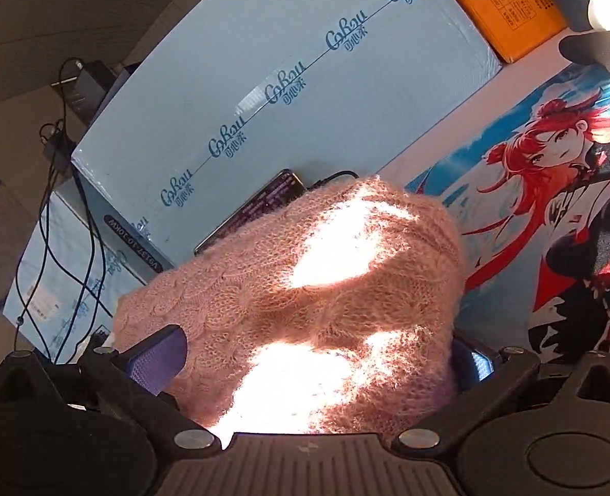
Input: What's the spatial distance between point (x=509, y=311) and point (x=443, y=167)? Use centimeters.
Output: My estimate is 18.0 cm.
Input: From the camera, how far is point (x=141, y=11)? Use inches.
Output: Its depth is about 120.8 in.
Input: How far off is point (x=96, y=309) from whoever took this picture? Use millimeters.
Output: Point (x=96, y=309) sits about 523 mm away.
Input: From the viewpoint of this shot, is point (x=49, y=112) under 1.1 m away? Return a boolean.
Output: false
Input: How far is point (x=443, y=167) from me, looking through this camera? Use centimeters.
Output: I'd estimate 29.8 cm.
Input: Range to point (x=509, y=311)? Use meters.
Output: I'd say 0.146 m.
